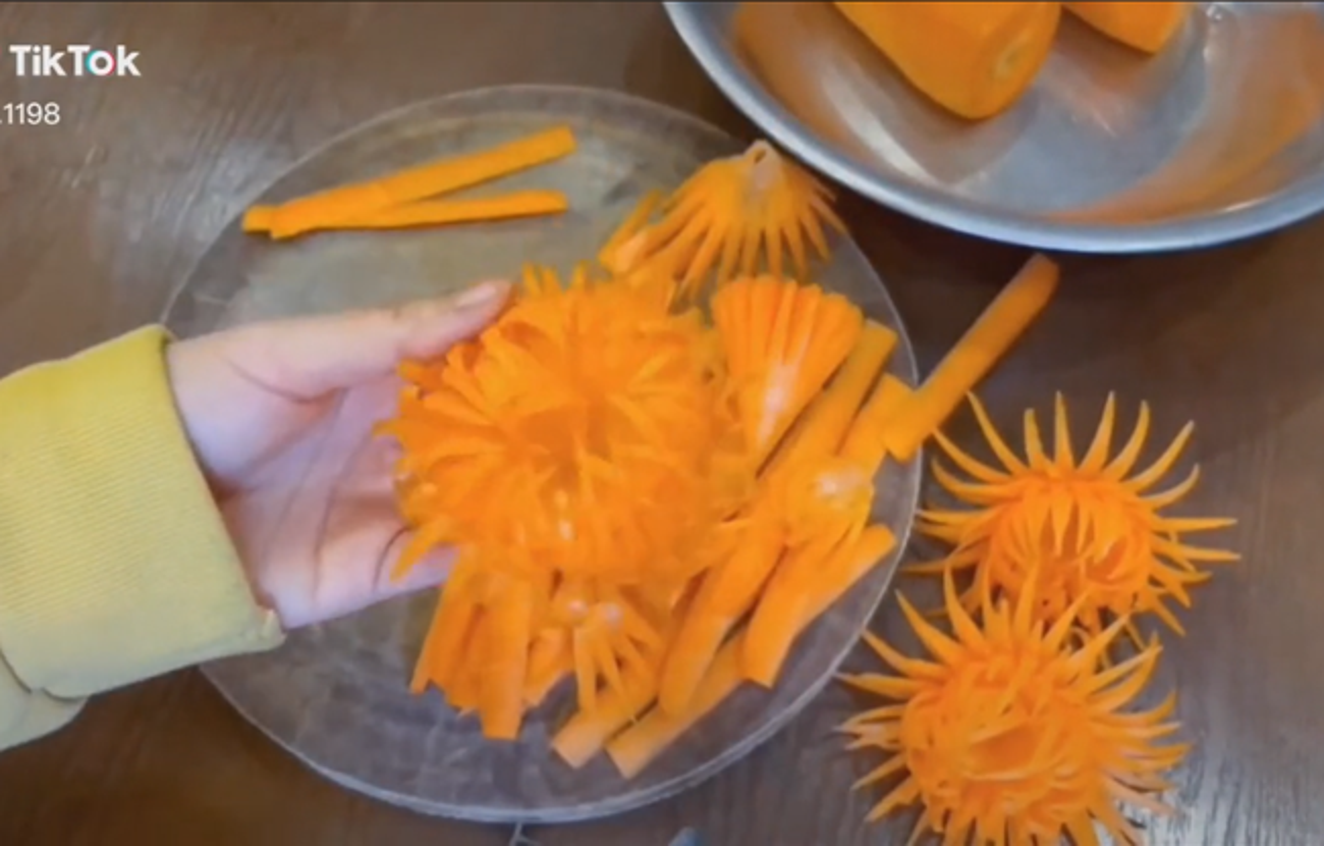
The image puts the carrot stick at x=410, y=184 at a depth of 68.4 centimeters.
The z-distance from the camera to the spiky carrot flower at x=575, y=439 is 57.3 centimeters.
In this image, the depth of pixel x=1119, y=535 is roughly 61.5 centimeters.
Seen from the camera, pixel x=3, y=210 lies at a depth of 70.2 centimeters.
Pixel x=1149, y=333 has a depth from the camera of 66.7 centimeters.
